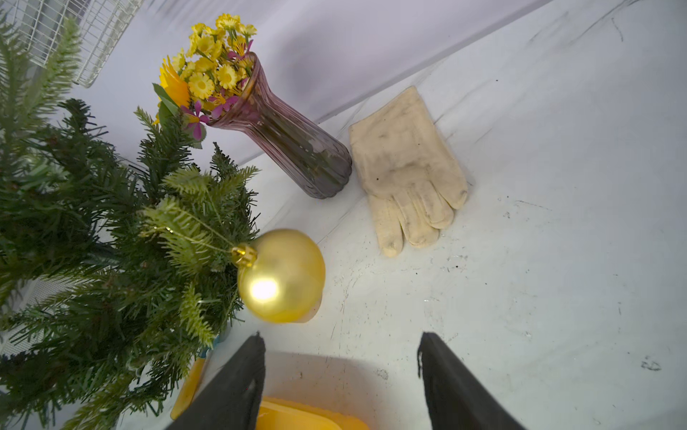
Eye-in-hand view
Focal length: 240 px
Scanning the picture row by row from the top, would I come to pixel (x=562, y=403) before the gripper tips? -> No.
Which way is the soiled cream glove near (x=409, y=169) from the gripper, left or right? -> Right for the soiled cream glove near (x=409, y=169).
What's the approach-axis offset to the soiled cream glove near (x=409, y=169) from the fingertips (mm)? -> 278mm or so.
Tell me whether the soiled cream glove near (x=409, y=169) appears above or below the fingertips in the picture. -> In the picture, the soiled cream glove near (x=409, y=169) is above the fingertips.
